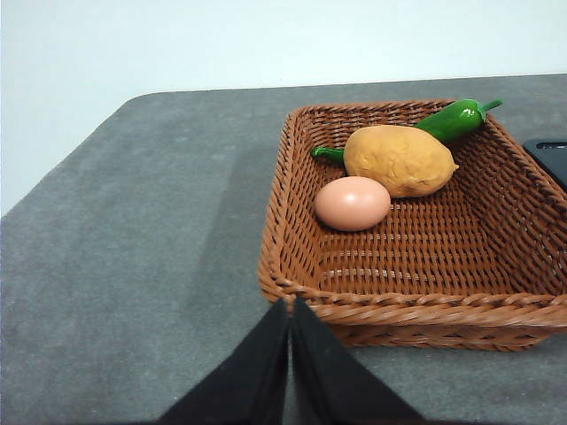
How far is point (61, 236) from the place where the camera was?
359 millimetres

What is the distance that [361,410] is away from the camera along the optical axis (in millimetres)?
69

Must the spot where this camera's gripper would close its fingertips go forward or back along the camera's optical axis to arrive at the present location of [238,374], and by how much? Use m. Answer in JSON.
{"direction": "back", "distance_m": 0.043}

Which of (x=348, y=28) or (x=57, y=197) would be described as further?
(x=348, y=28)

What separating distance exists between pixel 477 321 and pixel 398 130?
0.651 ft

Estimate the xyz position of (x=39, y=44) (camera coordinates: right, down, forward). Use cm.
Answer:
(-41.4, -27.8, 66.6)

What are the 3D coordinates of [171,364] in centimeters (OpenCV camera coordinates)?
(-7.1, 9.1, 24.3)

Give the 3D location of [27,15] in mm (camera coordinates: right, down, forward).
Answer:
(-419, -316, 641)

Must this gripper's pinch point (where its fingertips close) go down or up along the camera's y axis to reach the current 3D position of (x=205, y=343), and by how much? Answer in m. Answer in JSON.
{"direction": "down", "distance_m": 0.053}

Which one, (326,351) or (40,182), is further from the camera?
(40,182)

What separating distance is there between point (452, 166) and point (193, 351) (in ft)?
0.81

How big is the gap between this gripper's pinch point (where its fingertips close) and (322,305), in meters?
0.08

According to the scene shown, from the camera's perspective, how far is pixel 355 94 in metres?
0.66

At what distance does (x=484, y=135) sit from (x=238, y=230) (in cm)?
23.6

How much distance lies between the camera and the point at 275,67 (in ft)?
2.27

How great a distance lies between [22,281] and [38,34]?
1.734 ft

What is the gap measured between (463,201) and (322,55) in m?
0.42

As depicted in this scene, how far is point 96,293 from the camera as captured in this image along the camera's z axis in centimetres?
29.8

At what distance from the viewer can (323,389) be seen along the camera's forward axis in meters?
0.07

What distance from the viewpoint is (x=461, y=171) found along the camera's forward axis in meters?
0.38

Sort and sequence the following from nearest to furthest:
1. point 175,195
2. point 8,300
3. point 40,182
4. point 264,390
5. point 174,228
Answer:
point 264,390 < point 8,300 < point 174,228 < point 175,195 < point 40,182

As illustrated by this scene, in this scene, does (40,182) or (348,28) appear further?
(348,28)

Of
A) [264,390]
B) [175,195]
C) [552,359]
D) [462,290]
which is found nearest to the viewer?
[264,390]

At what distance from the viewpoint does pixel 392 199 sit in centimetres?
36.1

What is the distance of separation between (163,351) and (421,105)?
0.34m

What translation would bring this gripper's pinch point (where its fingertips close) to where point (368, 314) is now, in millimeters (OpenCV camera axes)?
(37, 19, 69)

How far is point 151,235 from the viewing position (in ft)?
1.16
